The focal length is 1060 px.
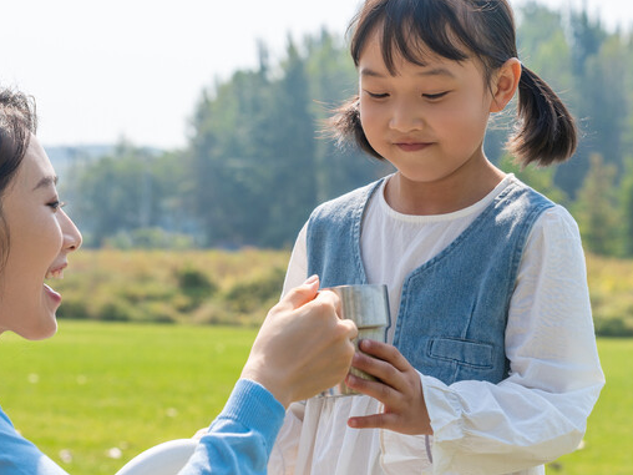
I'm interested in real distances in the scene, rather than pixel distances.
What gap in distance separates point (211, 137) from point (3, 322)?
63648 mm

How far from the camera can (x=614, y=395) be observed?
15.9 metres

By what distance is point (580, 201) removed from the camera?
56512mm

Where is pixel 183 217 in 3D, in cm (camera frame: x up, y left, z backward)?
(125, 827, -6573)

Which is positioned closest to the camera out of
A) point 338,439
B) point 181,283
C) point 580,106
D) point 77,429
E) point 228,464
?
point 228,464

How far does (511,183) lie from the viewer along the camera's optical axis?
7.24 ft

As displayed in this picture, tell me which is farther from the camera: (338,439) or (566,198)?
(566,198)

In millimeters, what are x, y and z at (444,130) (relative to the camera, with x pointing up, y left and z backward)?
(209, -247, -2118)

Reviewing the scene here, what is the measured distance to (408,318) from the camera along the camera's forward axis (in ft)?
7.09

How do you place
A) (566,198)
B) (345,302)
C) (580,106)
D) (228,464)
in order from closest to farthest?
(228,464), (345,302), (566,198), (580,106)

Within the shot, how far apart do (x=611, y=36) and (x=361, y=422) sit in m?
81.4

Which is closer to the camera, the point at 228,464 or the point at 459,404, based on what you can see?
the point at 228,464

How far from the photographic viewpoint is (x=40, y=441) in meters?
10.0

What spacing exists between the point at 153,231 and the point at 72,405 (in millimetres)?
48643

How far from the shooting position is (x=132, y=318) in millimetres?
29615

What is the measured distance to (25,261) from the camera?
163 centimetres

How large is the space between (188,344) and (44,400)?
894 centimetres

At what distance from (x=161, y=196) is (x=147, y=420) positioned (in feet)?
187

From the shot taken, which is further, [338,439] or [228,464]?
[338,439]

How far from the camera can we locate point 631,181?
189 feet

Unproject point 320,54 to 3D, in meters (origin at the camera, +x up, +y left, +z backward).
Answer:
(11.55, -0.22, -67.65)

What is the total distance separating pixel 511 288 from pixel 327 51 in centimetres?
6692

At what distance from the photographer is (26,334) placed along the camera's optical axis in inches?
66.3
